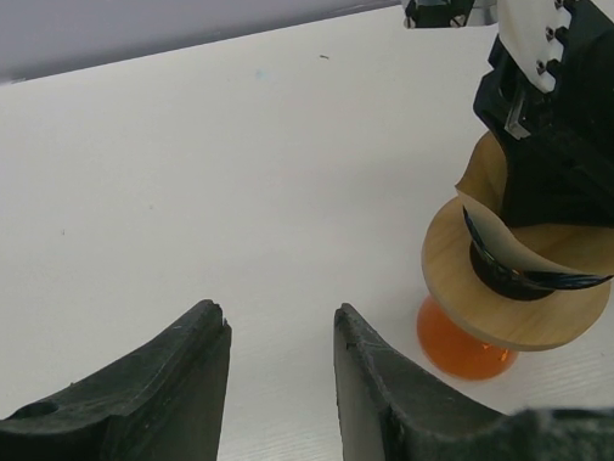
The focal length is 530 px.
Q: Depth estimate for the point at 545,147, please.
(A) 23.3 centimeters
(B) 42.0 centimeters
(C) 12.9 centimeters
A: A
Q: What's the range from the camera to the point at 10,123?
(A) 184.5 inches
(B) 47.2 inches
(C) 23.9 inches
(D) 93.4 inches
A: C
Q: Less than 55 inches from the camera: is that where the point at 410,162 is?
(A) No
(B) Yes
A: B
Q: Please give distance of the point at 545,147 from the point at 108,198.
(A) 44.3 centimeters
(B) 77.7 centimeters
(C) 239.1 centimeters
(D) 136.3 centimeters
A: A
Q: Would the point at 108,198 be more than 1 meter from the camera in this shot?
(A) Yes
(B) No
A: B
